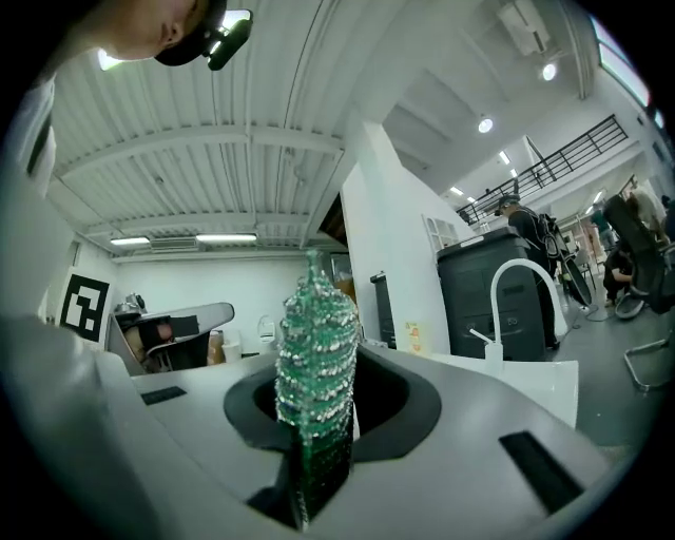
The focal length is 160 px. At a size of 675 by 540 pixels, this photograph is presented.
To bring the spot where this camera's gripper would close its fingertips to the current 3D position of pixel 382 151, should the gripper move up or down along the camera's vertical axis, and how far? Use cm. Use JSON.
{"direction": "up", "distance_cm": 93.0}

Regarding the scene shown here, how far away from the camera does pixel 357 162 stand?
1749mm

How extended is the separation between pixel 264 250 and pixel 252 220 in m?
1.160

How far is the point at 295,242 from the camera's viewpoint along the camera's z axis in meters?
3.881

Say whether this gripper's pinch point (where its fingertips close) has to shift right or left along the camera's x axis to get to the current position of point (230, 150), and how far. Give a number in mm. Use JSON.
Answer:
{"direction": "left", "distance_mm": 1238}

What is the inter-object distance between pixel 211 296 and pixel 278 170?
10.622 ft

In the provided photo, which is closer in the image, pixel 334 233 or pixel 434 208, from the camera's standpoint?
pixel 434 208

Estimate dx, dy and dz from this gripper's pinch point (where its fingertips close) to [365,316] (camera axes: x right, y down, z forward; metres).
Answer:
(0.308, 0.477, 1.541)

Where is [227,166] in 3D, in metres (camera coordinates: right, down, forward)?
(-1.403, -1.295, 1.594)

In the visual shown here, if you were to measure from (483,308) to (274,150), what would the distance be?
2.411 meters

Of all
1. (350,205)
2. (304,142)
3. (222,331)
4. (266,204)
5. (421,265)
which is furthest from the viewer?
(222,331)

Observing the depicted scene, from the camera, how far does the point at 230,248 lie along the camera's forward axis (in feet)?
11.459

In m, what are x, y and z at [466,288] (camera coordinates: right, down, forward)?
(0.738, 0.120, 0.760)

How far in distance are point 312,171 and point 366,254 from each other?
1368 millimetres

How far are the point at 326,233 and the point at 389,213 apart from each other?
258.2cm

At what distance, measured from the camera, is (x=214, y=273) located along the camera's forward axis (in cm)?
331.5

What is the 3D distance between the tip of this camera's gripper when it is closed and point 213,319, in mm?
128

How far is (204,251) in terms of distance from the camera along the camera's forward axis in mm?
3175

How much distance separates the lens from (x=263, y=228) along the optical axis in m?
3.164

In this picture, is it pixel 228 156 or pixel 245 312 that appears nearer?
pixel 228 156

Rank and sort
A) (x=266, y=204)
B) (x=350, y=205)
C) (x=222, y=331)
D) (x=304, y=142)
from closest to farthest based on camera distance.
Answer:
(x=304, y=142) → (x=350, y=205) → (x=266, y=204) → (x=222, y=331)

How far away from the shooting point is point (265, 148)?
1.520m

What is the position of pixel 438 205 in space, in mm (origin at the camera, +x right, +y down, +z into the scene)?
(1987, -1228, 2720)

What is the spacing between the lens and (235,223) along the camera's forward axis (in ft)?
8.311

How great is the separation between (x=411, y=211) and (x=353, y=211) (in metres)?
1.097

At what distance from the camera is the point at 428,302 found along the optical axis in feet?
2.580

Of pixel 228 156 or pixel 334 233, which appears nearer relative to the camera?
pixel 228 156
